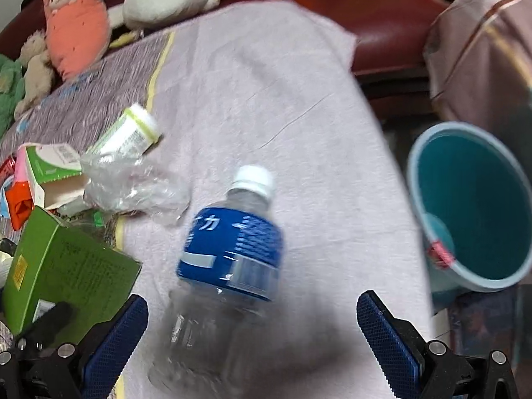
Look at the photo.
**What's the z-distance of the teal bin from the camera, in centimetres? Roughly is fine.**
33 cm

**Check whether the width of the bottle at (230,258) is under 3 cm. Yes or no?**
No

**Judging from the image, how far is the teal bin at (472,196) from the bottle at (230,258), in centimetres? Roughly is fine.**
45 cm

